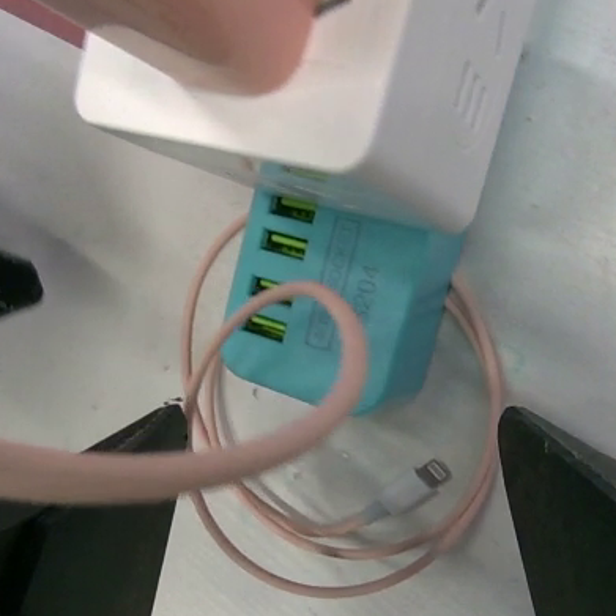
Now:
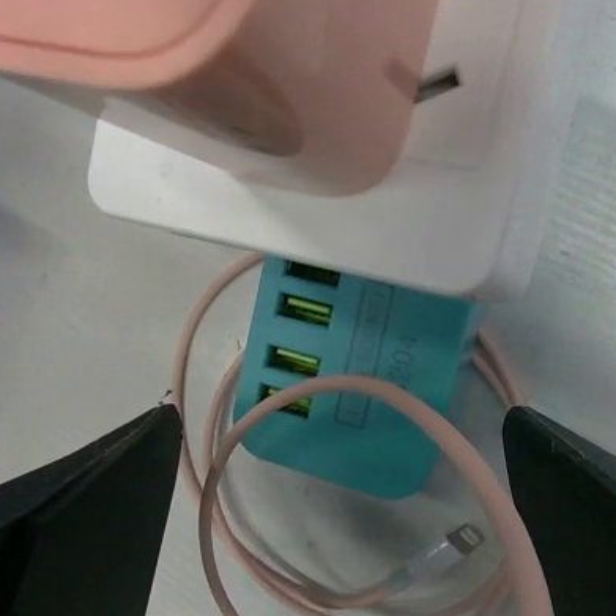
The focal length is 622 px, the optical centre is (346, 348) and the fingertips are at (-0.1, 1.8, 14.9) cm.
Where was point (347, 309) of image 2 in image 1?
[320, 243]
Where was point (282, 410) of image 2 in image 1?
[259, 332]
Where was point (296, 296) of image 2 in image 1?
[278, 233]
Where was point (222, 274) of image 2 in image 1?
[227, 229]
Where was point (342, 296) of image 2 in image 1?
[316, 232]
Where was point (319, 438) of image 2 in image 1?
[292, 360]
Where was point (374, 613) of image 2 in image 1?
[351, 540]
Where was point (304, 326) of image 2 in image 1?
[283, 259]
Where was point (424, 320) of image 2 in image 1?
[387, 252]
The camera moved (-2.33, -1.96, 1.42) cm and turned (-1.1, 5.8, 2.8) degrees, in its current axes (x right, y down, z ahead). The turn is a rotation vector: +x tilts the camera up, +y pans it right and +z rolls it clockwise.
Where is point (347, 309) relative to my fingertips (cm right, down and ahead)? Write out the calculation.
Same point in image 1: (320, 243)
Lens distortion: small
Corrected for the turn = (320, 243) rotated by (1.1, -5.8, -2.8) degrees = (251, 233)
Shift in x = 251 - 347 = -96 px
Pixels from centre = 251 - 346 = -95 px
Depth = (focal length × move right - pixels from centre × move ahead) / shift = (622 × (-2.33) - (-95) × 1.42) / (-96) = (-1449.26 - (-134.9)) / (-96) = -1314.36 / (-96) = 13.7 cm
Right of the camera = (x - centre x) × depth / focal length = (347 - 346) × 13.7 / 622 = 0.0 cm
Down from the camera = (y - centre y) × depth / focal length = (309 - 348) × 13.7 / 622 = -0.9 cm
From the fingertips = (right, down, depth) - fingertips = (0.0, -0.9, 13.7) - (-0.1, 1.8, 14.9) = (0.1, -2.7, -1.2) cm
Between the fingers? no
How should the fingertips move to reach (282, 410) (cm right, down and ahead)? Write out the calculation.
Same point in image 1: (259, 332)
Lens distortion: small
Corrected for the turn = (259, 332) rotated by (1.1, -5.8, -2.8) degrees = (193, 326)
Shift in x = 193 - 282 = -89 px
Pixels from centre = 193 - 346 = -153 px
Depth = (focal length × move right - pixels from centre × move ahead) / shift = (622 × (-2.33) - (-153) × 1.42) / (-89) = (-1449.26 - (-217.26)) / (-89) = -1232 / (-89) = 13.8 cm
Right of the camera = (x - centre x) × depth / focal length = (282 - 346) × 13.8 / 622 = -1.4 cm
Down from the camera = (y - centre y) × depth / focal length = (410 - 348) × 13.8 / 622 = 1.4 cm
From the fingertips = (right, down, depth) - fingertips = (-1.4, 1.4, 13.8) - (-0.1, 1.8, 14.9) = (-1.3, -0.4, -1.1) cm
Between the fingers? maybe
